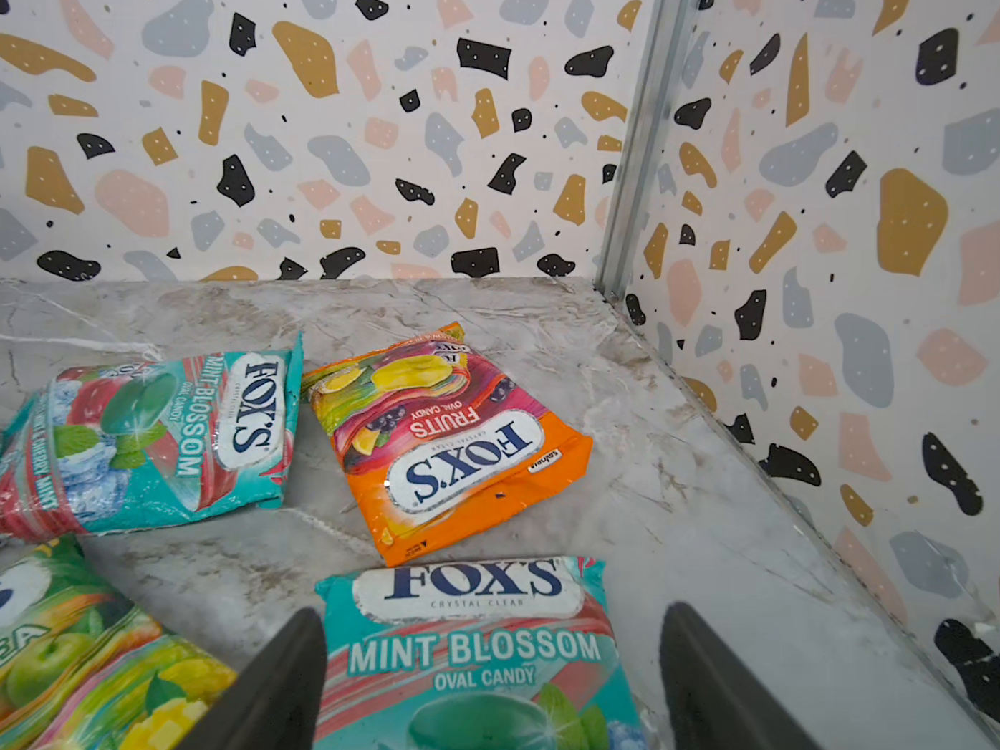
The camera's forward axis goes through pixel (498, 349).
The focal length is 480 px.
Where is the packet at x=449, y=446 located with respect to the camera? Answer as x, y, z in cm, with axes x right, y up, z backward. [-2.5, -4.8, -27.1]
